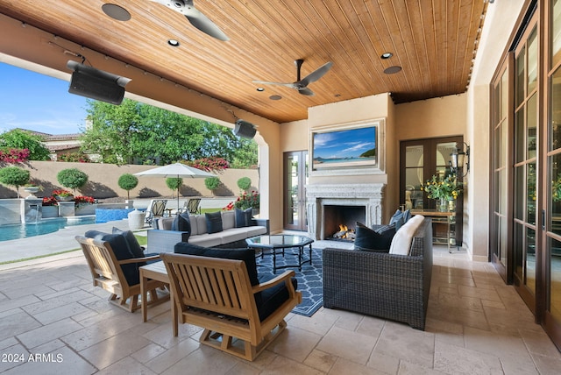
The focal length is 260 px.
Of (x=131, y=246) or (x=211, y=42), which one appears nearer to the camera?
(x=131, y=246)

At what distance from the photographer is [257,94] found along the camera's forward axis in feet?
16.8

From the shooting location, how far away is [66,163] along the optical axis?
39.4 feet

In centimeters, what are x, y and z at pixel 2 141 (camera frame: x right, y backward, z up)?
(-1349, -1284, 223)

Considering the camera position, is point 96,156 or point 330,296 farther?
point 96,156

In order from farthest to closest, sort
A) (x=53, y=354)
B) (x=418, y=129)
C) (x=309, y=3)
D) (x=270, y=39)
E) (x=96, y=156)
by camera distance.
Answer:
(x=96, y=156) → (x=418, y=129) → (x=270, y=39) → (x=309, y=3) → (x=53, y=354)

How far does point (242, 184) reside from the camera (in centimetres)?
1639

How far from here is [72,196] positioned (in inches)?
424

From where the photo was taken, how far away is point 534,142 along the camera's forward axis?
2.43 m

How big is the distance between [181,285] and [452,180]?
523 centimetres

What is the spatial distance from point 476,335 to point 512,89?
2.75 meters

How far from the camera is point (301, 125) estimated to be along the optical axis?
7086 millimetres

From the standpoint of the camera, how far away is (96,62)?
3.54m

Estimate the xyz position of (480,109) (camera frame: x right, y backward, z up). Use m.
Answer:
(3.16, -4.18, 1.24)

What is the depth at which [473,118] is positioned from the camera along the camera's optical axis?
4.22 m

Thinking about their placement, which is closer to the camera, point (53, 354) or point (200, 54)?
point (53, 354)

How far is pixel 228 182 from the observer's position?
645 inches

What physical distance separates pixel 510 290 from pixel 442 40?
3096mm

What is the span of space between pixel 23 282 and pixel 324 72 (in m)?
4.71

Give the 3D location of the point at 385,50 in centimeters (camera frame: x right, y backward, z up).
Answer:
(140, -354, 183)

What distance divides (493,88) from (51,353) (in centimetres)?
597

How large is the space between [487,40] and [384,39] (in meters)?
1.11

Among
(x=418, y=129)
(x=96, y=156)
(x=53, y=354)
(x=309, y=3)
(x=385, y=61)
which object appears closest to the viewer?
(x=53, y=354)
